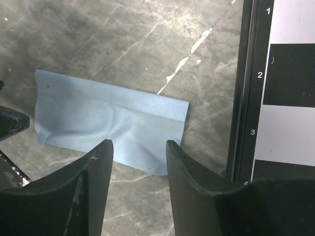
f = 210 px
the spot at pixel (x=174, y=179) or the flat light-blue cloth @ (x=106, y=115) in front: The spot at pixel (x=174, y=179).
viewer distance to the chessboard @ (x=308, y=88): 0.126 m.
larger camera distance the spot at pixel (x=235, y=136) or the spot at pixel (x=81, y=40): The spot at pixel (x=81, y=40).
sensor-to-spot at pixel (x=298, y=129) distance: 0.131 m.
